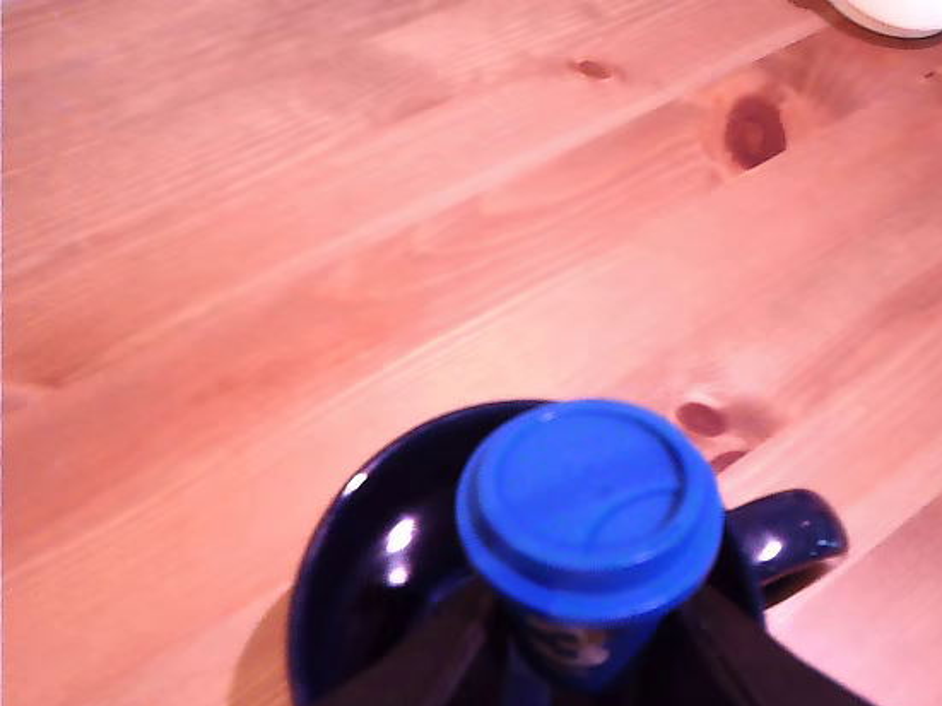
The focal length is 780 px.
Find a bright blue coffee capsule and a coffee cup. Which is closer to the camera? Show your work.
Bright blue coffee capsule: at (587, 511), depth ~ 9.2 cm
Coffee cup: at (366, 566), depth ~ 14.9 cm
Depths: 9.2 < 14.9
Answer: bright blue coffee capsule
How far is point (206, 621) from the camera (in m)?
0.212
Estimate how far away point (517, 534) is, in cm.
8.9
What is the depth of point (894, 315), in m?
0.282
